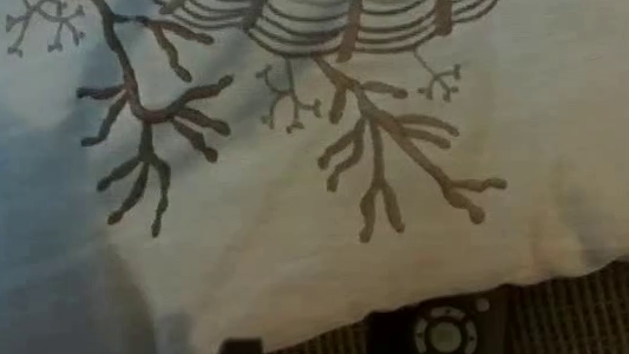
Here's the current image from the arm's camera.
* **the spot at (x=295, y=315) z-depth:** 30.4 centimetres.
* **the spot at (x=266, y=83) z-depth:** 30.6 centimetres.
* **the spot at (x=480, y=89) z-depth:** 29.9 centimetres.
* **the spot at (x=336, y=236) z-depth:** 29.4 centimetres.
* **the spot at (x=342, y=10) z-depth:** 31.3 centimetres.
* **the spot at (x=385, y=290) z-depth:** 30.1 centimetres.
